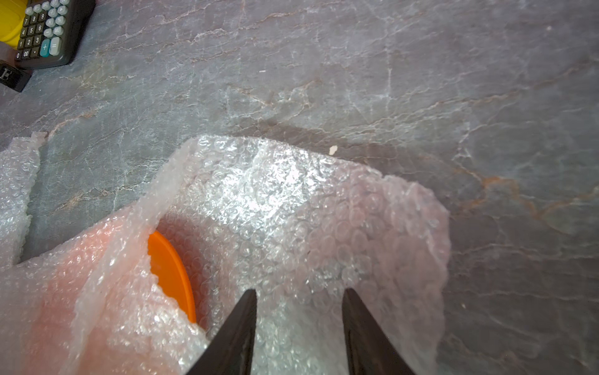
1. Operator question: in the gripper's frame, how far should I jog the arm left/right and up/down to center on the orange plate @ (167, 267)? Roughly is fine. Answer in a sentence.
To center the orange plate @ (167, 267) on the tool axis, the gripper moves 0.09m to the left and 0.03m down.
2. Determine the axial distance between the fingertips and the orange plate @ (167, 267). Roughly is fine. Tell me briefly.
Approx. 0.05m.
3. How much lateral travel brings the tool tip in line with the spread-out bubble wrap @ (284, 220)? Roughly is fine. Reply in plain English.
0.01m to the left to line up with the spread-out bubble wrap @ (284, 220).
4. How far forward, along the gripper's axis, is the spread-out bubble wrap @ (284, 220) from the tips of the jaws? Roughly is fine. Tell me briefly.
Looks like 0.06m.
